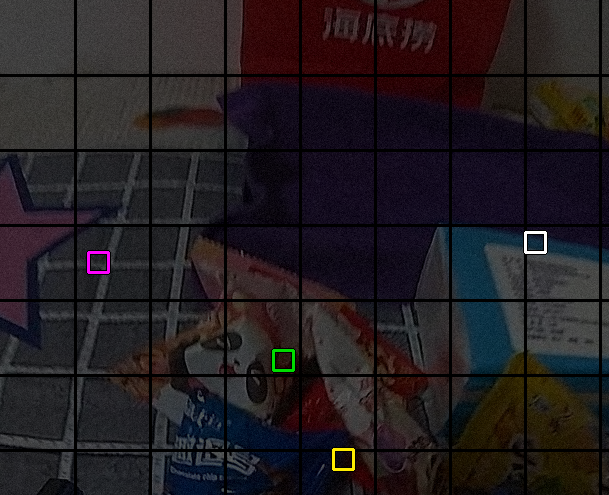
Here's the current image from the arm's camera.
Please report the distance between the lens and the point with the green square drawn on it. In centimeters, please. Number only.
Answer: 19.8
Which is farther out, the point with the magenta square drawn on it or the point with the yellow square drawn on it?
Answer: point with the magenta square drawn on it
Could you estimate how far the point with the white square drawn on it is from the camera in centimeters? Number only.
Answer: 24.8
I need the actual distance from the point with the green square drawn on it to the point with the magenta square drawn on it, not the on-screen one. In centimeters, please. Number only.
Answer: 14.4
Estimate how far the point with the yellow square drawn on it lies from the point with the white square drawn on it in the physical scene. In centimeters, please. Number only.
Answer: 14.8
